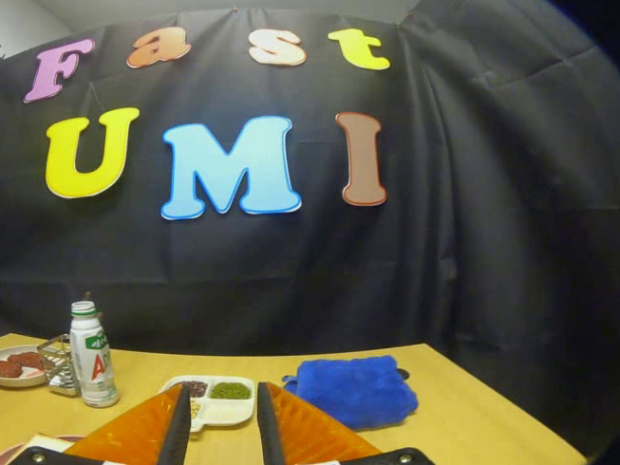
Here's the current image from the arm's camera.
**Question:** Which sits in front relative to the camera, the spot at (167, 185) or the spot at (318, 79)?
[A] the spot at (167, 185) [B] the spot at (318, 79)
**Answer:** [A] the spot at (167, 185)

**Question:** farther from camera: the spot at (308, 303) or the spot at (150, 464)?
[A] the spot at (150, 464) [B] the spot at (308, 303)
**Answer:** [B] the spot at (308, 303)

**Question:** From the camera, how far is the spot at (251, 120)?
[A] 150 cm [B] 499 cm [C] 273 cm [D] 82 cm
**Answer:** [D] 82 cm

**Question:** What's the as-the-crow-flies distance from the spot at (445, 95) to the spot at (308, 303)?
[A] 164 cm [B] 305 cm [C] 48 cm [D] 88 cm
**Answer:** [D] 88 cm

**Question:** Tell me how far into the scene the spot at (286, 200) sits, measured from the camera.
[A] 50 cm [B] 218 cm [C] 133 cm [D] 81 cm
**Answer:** [D] 81 cm

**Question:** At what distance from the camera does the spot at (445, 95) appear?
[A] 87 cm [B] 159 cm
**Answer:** [A] 87 cm

